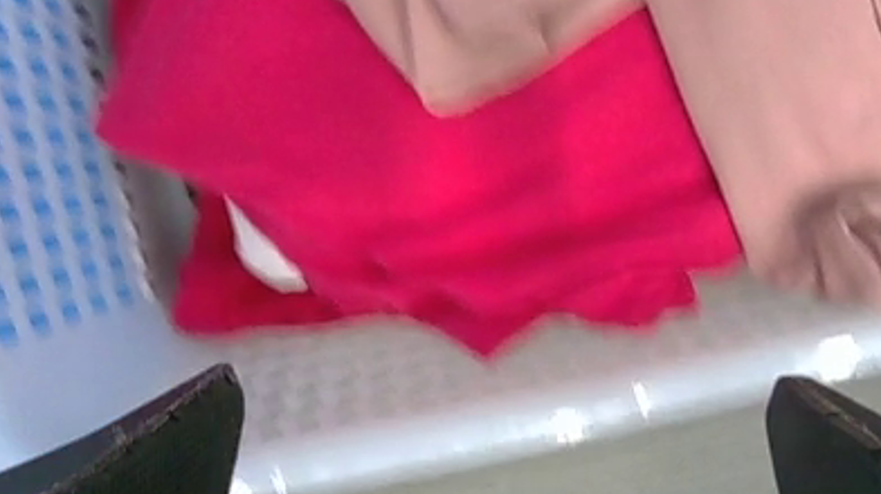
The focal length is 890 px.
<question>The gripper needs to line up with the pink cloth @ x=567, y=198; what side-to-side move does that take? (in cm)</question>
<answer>right by 1.4</answer>
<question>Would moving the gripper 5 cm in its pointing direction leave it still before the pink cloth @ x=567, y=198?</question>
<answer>yes</answer>
